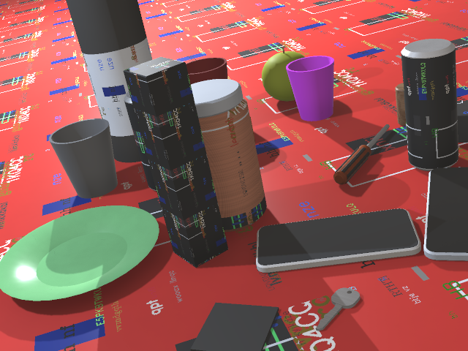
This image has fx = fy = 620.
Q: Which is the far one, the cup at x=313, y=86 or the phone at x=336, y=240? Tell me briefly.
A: The cup is the farther one.
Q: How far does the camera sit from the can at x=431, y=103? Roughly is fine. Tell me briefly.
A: 63 centimeters or so.
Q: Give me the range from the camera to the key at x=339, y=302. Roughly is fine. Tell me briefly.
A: Roughly 50 centimeters from the viewpoint.
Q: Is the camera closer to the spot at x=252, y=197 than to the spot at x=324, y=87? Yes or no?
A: Yes.
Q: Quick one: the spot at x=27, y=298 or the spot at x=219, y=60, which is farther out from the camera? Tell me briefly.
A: The more distant is the spot at x=219, y=60.
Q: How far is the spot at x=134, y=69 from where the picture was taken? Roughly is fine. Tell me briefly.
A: Maybe 53 centimeters.
